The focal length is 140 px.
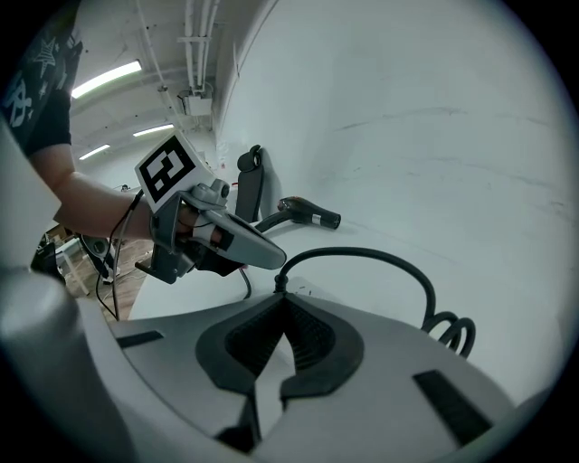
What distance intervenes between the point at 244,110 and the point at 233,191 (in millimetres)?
814

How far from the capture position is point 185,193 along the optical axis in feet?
0.36

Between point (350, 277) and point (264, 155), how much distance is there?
3.184 feet

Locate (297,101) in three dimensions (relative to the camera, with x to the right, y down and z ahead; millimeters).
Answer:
(35, -564, 475)

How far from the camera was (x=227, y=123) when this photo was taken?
1820mm

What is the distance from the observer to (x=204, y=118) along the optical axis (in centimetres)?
323.6

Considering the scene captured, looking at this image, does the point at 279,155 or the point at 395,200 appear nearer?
the point at 395,200

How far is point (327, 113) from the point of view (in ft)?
1.26

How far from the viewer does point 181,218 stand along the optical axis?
0.408 ft

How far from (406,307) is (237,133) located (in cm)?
198.5

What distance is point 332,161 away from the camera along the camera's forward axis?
44.1 centimetres

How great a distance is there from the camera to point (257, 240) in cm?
15.3

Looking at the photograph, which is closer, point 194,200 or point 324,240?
point 194,200

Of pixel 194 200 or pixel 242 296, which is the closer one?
pixel 194 200

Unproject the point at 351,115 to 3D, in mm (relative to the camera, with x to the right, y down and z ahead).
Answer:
(184, -338, 316)

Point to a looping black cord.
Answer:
[362,254]

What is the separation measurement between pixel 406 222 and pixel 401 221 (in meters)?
0.01

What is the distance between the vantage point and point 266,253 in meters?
0.16
